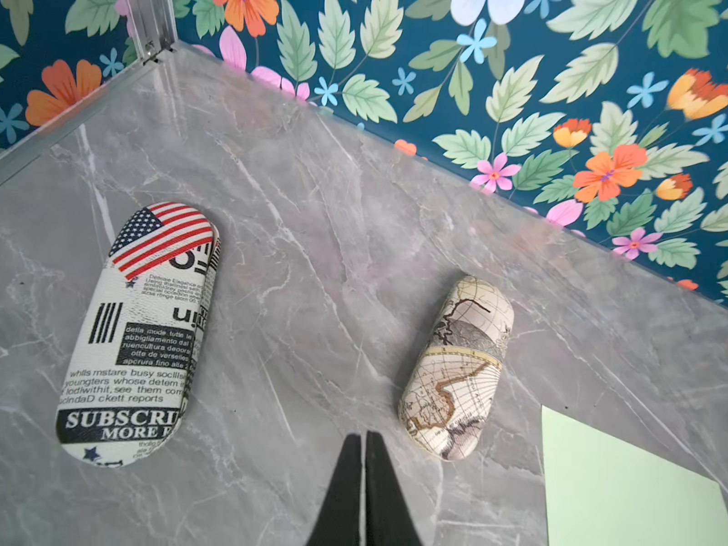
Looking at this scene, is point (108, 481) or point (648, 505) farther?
point (648, 505)

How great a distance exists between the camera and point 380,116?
0.398 m

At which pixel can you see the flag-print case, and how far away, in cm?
[138,331], 18.6 cm

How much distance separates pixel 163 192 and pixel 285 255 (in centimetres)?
12.1

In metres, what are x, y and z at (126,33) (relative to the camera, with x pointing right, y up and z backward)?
(-0.266, 0.252, -0.347)

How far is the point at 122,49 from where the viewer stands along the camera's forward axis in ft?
1.136

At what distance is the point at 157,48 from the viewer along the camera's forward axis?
374mm

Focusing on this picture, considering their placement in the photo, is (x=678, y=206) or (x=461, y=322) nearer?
(x=461, y=322)

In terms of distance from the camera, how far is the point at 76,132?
0.286m

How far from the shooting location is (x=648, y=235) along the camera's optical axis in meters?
0.436

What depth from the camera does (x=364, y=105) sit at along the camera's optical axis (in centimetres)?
39.3

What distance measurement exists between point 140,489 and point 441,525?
20.1cm

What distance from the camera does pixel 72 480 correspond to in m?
0.173

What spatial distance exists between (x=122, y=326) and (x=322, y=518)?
0.595ft

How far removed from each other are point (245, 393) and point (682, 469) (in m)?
0.436

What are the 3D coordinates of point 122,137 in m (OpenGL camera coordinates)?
(-0.231, 0.122, -0.296)

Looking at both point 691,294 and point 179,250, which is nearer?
point 179,250

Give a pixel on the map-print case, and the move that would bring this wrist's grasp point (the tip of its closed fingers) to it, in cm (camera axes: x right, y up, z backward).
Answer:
(459,370), offset (7.2, -2.0, -14.0)

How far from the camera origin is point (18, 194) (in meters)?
0.238
